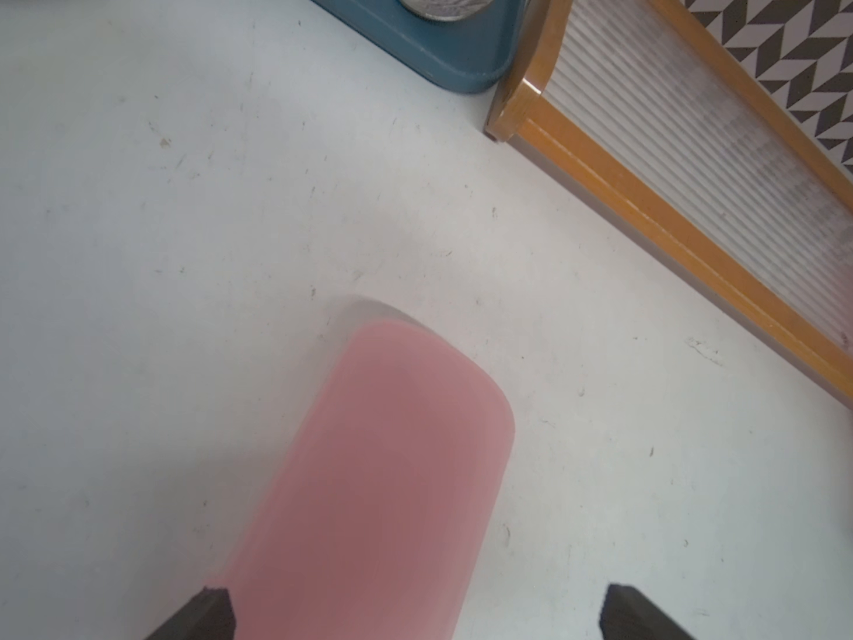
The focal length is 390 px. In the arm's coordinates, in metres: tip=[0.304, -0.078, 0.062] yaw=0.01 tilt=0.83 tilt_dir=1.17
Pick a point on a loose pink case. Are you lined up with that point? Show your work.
Loose pink case: pixel (386, 485)
Going straight down, the gripper lands at: (345, 565)
Error right in the image ≈ 0.014 m
Error up in the image ≈ 0.025 m
Image right, in the arm's axes = (cos(yaw), sin(yaw)) = (cos(0.01), sin(0.01)) = (1.000, 0.010)
Image up, in the arm's axes = (-sin(yaw), cos(yaw)) = (-0.010, 1.000)
Move = error right * image right + error up * image up = 0.014 * (1.000, 0.010) + 0.025 * (-0.010, 1.000) = (0.014, 0.025) m
Goal = tip + move = (0.304, -0.078) + (0.014, 0.025) = (0.318, -0.053) m
Distance to move = sqrt(0.014^2 + 0.025^2) = 0.029 m
Lined up (within 0.02 m)? 0.029 >= 0.02, so no
